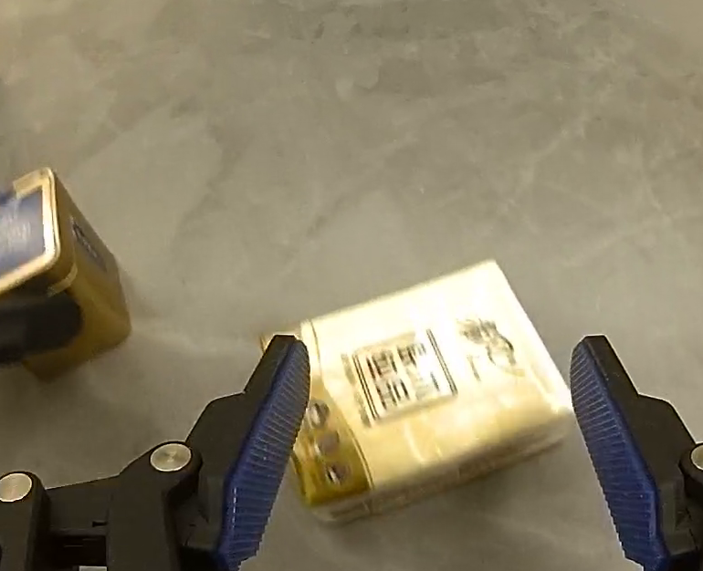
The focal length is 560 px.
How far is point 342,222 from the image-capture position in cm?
21.9

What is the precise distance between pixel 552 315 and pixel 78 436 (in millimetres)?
176

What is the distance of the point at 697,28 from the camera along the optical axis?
0.839 feet

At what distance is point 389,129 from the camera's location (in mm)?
243

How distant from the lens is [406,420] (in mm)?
145

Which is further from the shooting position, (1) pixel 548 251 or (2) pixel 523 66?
(2) pixel 523 66

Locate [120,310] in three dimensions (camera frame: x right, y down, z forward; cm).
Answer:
(-8.7, 1.2, 19.9)

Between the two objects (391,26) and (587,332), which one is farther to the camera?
(391,26)

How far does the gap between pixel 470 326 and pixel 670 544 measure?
0.099 m

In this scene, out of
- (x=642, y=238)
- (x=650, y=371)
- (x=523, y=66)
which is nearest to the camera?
(x=650, y=371)

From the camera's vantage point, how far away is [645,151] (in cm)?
21.4

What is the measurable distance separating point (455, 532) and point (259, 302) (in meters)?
0.105

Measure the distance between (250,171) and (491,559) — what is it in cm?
18.0

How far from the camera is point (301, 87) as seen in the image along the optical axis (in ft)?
0.877

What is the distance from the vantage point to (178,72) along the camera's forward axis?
0.962 ft

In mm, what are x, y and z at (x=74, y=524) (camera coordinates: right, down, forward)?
(-43, 38, 74)

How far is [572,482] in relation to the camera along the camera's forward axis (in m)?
0.154

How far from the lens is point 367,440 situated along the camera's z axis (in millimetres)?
144

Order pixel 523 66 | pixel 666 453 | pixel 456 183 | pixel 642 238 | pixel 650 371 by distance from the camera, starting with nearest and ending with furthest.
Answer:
pixel 666 453
pixel 650 371
pixel 642 238
pixel 456 183
pixel 523 66

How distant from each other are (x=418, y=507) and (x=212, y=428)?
89mm

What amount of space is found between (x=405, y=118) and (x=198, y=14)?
0.182 meters

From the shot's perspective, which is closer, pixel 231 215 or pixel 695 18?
pixel 231 215

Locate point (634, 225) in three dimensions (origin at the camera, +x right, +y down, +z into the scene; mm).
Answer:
(108, -21, 196)
